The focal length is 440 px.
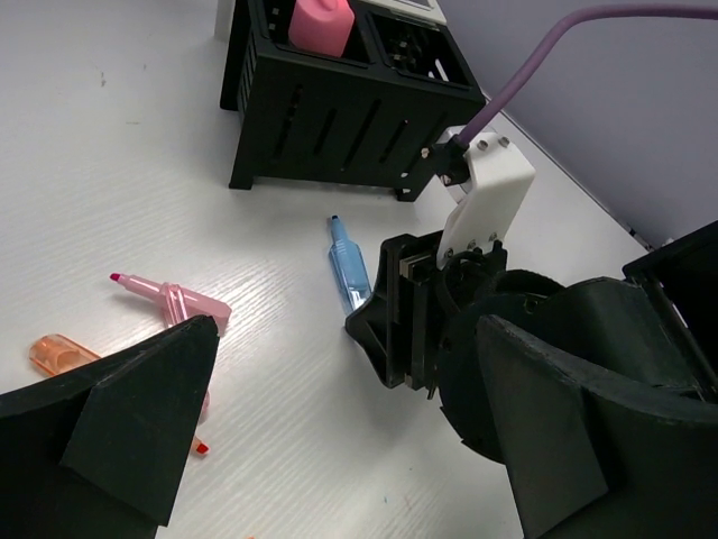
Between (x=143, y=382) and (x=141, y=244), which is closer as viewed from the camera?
(x=143, y=382)

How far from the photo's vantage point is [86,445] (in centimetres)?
8.2

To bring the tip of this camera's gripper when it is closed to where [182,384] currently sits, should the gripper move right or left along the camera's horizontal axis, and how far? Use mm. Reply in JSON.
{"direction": "left", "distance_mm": 45}

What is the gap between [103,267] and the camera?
299 mm

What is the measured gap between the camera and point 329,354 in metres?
0.332

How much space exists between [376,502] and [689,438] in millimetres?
272

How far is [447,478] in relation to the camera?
317mm

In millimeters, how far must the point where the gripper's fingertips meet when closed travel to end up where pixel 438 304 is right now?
103

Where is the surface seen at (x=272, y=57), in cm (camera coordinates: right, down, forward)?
(-5.8, -13.9, 27.9)

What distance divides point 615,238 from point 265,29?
1.663 ft

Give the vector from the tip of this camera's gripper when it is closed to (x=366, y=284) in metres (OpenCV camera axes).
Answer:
(0.009, -0.009, 0.215)

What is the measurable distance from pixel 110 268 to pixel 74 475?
25.6 cm

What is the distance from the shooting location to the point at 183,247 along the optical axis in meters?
0.330

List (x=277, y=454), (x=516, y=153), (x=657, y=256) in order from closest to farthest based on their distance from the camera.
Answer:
(x=657, y=256), (x=516, y=153), (x=277, y=454)

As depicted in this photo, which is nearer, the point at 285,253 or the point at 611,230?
the point at 285,253

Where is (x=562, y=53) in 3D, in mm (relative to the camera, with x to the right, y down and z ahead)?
(282, -312, 611)

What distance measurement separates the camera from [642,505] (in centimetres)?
6.5

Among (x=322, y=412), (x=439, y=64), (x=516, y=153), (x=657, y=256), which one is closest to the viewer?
(x=657, y=256)

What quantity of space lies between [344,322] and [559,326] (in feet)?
0.736

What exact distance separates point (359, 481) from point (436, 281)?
0.495ft

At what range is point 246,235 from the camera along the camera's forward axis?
358 millimetres

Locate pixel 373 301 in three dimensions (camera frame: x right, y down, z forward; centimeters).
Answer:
(0.7, 1.7, 29.0)

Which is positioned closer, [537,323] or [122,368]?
[122,368]

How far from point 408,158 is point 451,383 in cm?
27.8

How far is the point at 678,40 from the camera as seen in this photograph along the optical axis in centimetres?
52.6

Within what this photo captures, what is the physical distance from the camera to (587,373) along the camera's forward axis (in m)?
0.091

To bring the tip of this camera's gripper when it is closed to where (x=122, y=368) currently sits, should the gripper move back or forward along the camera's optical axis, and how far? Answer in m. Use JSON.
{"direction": "back", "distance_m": 0.053}
